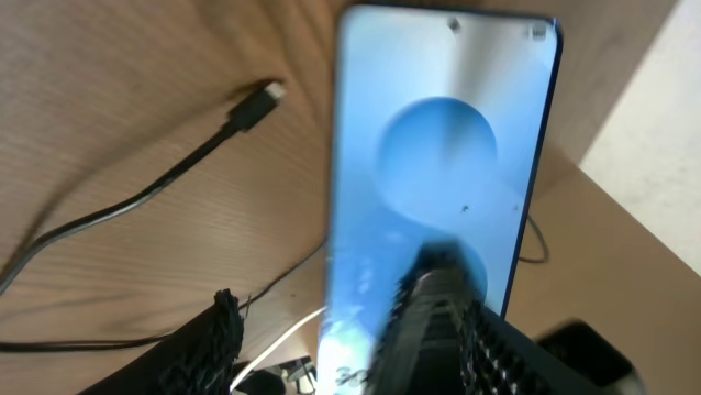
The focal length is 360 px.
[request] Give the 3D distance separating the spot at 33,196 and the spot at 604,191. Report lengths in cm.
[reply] The straight-line distance between the spot at 33,196 and the spot at 604,191 is 94.4 cm.
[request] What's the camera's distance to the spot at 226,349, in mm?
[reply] The z-distance from the camera to the spot at 226,349 is 93 mm.
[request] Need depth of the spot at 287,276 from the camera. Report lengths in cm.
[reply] From the viewpoint of this photo, the spot at 287,276 is 38.8 cm away.
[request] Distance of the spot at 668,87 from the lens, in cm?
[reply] The depth of the spot at 668,87 is 44.8 cm.
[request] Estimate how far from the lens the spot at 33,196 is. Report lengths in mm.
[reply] From the lens, the spot at 33,196 is about 153 mm away.
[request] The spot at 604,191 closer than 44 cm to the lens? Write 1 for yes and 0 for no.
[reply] 0
